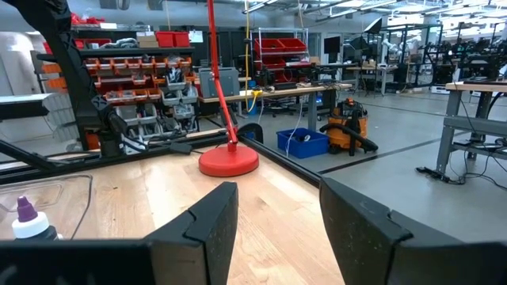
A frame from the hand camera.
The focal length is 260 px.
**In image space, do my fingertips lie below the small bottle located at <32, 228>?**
No.

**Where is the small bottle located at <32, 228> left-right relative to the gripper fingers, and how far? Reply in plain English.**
The sideways correction needed to align the end effector with the small bottle located at <32, 228> is 24 centimeters to the left.

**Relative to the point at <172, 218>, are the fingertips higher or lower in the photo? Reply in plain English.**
In the photo, the fingertips appear higher than the point at <172, 218>.

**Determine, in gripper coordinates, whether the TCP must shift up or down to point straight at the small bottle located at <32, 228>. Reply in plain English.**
For pointing at the small bottle located at <32, 228>, the required vertical shift in the gripper's own frame is down.

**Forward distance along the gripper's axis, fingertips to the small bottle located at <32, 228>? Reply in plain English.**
The small bottle located at <32, 228> lies ahead of the gripper tips, along the gripper axis, by 12 centimeters.

